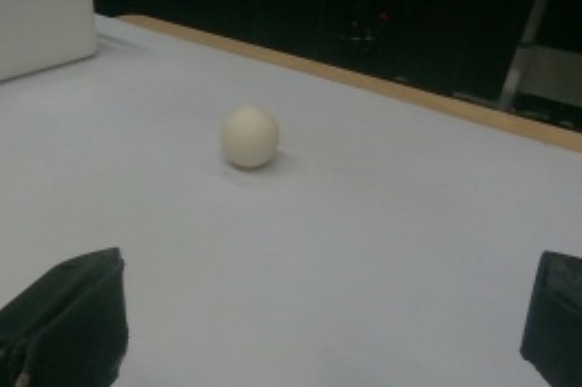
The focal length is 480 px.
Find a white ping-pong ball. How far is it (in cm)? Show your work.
Position in the image: (248, 131)
Edge pixels: (250, 107), (250, 166)
Size in pixels = 166 − 107 = 59 px
Actual size ≈ 3.9 cm
Distance = focal length × actual size / size in pixels = 480 × 3.9 / 59 = 31.7 cm
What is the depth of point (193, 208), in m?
0.30
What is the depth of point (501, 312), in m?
0.24
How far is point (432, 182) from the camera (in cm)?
33.5
